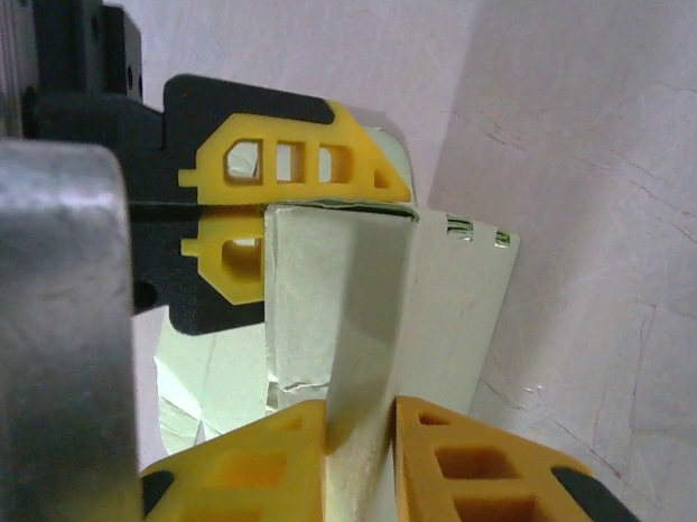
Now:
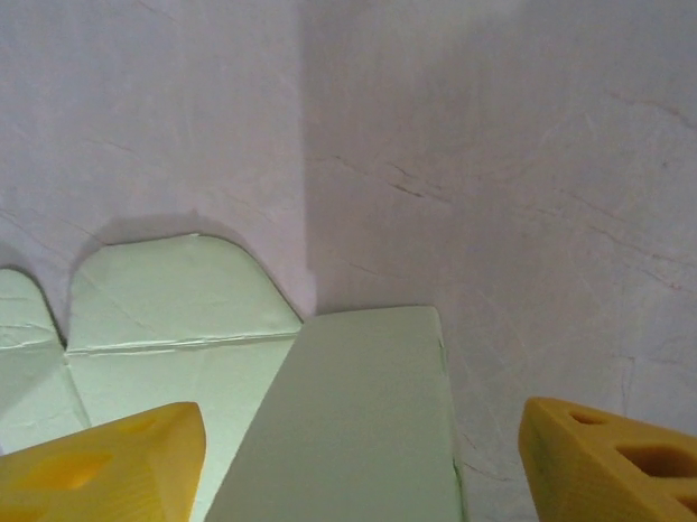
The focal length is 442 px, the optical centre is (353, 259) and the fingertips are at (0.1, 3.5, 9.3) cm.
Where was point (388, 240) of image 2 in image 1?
[473, 173]
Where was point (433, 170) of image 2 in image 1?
[517, 126]
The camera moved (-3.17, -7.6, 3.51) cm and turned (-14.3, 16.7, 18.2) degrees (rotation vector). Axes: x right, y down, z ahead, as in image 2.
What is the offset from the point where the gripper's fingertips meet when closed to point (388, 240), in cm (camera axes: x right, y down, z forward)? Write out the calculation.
Match in image 1: (473, 173)
Lens distortion: small
Corrected for the turn = (473, 173) rotated by (14.3, -16.7, -18.2) degrees = (295, 40)
Parallax in y = 40 - 240 = -200 px
Pixels from centre = 40 - 259 = -219 px
Depth = (focal length · move down - pixels from centre · move ahead) / parallax = (442 · (-7.6) - (-219) · 3.51) / (-200) = (-3359.2 - (-768.69)) / (-200) = -2590.51 / (-200) = 13.0 cm
Right of the camera = (x - centre x) · depth / focal length = (388 - 353) · 13.0 / 442 = 1.0 cm
Down from the camera = (y - centre y) · depth / focal length = (240 - 259) · 13.0 / 442 = -0.6 cm
Offset = (right, down, depth) - fingertips = (1.0, -0.6, 13.0) - (0.1, 3.5, 9.3) = (0.9, -4.1, 3.7) cm
Between the fingers? no
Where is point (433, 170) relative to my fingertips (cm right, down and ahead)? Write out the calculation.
Match in image 1: (517, 126)
Lens distortion: small
Corrected for the turn = (517, 126) rotated by (14.3, -16.7, -18.2) degrees = (324, -24)
Parallax in y = -24 - 170 = -194 px
Pixels from centre = -24 - 259 = -283 px
Depth = (focal length · move down - pixels from centre · move ahead) / parallax = (442 · (-7.6) - (-283) · 3.51) / (-194) = (-3359.2 - (-993.33)) / (-194) = -2365.87 / (-194) = 12.2 cm
Right of the camera = (x - centre x) · depth / focal length = (433 - 353) · 12.2 / 442 = 2.2 cm
Down from the camera = (y - centre y) · depth / focal length = (170 - 259) · 12.2 / 442 = -2.5 cm
Offset = (right, down, depth) - fingertips = (2.2, -2.5, 12.2) - (0.1, 3.5, 9.3) = (2.1, -6.0, 2.9) cm
Between the fingers? no
